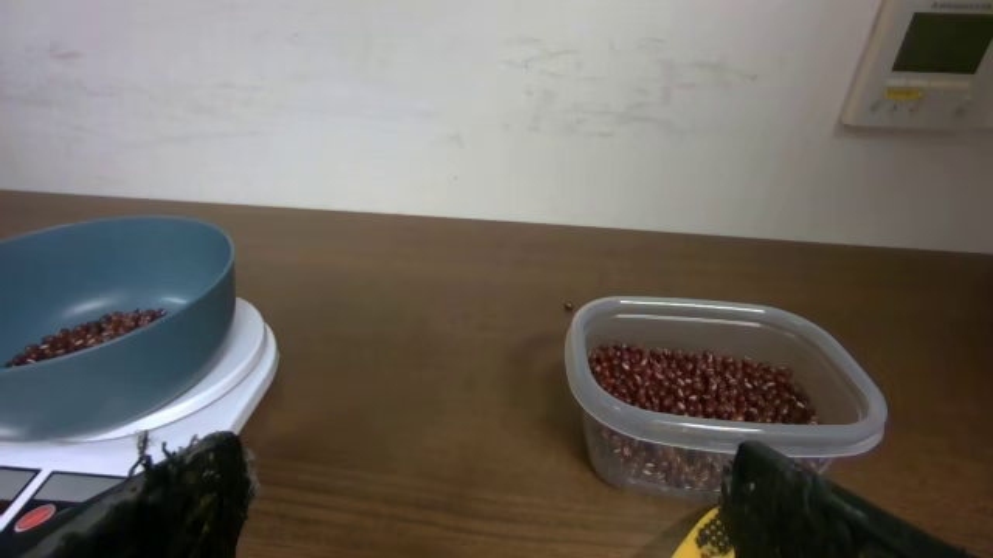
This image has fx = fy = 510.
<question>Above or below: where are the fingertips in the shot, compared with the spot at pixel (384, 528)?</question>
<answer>In the shot, the fingertips are above the spot at pixel (384, 528).</answer>
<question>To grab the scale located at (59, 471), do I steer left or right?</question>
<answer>left</answer>
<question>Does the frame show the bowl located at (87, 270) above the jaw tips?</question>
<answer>Yes.</answer>
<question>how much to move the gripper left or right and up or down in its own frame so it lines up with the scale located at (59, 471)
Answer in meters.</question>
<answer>You'd move 0.227 m left and 0.130 m down.</answer>
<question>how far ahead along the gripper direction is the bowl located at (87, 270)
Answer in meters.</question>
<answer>Roughly 0.241 m.</answer>
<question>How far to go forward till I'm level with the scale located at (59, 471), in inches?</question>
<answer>Around 4.8 in to go.</answer>
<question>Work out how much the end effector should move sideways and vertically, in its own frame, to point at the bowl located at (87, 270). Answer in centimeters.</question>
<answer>It's 28.0 cm left and 6.7 cm down in the gripper's frame.</answer>
